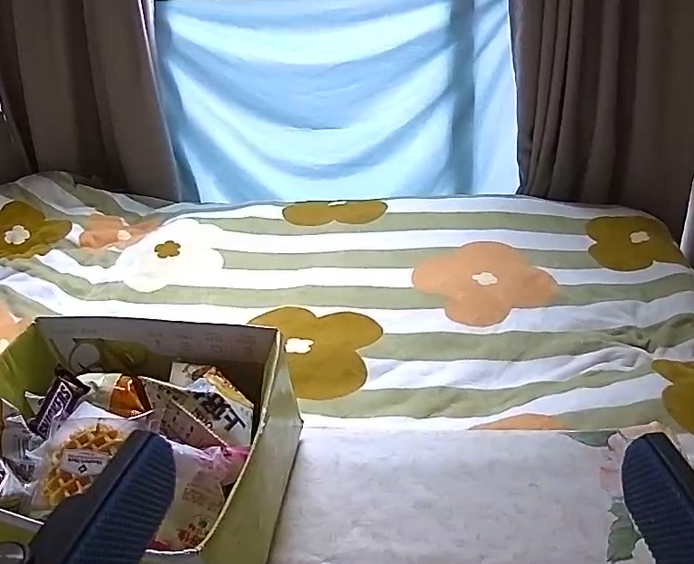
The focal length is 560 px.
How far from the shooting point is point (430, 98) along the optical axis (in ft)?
5.132

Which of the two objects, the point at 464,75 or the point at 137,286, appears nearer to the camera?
the point at 137,286

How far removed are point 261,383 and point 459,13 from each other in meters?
1.298

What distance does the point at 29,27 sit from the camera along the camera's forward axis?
1.376m

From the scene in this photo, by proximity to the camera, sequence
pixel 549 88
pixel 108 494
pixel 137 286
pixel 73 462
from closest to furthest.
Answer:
pixel 108 494 < pixel 73 462 < pixel 137 286 < pixel 549 88

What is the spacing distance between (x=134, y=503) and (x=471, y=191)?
66.20 inches

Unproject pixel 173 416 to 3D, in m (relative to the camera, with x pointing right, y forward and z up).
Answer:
(-0.144, 0.435, -0.110)

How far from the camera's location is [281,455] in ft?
1.570

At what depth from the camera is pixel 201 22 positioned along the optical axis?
1525 millimetres

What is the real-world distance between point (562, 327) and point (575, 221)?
1.386 feet

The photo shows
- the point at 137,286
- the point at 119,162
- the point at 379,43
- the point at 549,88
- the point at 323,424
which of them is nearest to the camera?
the point at 323,424

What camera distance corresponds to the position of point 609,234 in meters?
1.209

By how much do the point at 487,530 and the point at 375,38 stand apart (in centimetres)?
140.3

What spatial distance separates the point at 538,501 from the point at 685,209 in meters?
1.220

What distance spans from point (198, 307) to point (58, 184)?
802 mm

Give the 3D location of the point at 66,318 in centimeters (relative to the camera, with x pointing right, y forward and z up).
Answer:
(-31.2, 55.9, -4.0)

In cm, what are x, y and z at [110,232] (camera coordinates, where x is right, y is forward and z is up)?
(-65.5, 143.4, 13.5)

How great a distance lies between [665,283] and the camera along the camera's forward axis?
1005mm

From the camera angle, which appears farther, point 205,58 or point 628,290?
point 205,58

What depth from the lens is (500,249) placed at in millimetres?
1189

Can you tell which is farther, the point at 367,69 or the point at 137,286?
the point at 367,69

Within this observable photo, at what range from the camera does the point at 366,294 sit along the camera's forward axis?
1.105 metres

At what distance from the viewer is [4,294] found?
1102mm
